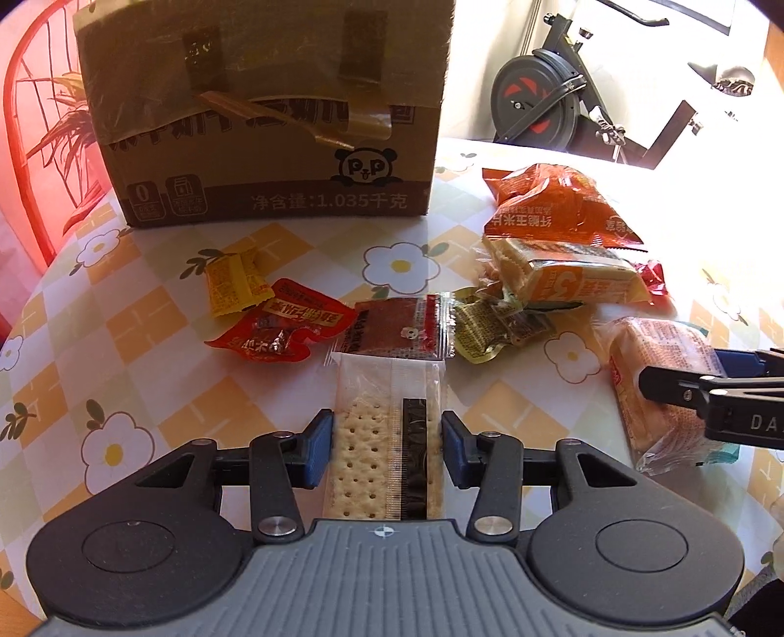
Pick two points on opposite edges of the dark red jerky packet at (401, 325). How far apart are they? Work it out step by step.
Actual span ≈ 5.4 cm
Edges: (354, 322), (447, 328)
Span in pixels = √((447 - 354)² + (328 - 322)²) = 93 px
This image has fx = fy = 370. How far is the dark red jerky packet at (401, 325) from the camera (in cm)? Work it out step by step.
Distance = focal length × actual span / span in pixels = 370 × 5.4 / 93 = 21.5 cm
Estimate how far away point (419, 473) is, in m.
0.13
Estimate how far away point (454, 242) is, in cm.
28.6
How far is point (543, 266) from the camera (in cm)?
19.3
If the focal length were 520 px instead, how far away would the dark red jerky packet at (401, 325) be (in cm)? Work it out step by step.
Distance = focal length × actual span / span in pixels = 520 × 5.4 / 93 = 30.2 cm
